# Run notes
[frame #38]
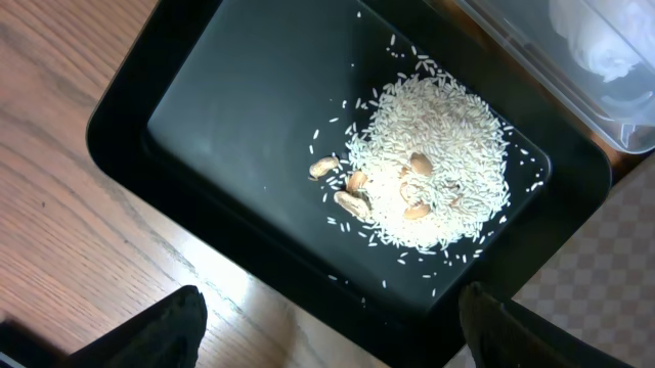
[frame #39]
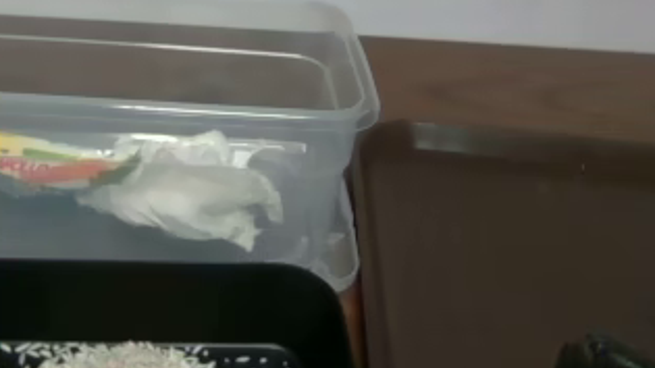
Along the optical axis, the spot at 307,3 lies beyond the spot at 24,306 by 10 cm.
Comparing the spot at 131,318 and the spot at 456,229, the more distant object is the spot at 456,229.
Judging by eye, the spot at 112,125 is 28 cm from the camera.
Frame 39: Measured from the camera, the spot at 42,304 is 29 cm away.
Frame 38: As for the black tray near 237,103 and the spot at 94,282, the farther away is the spot at 94,282.
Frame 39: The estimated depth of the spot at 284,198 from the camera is 32 cm.
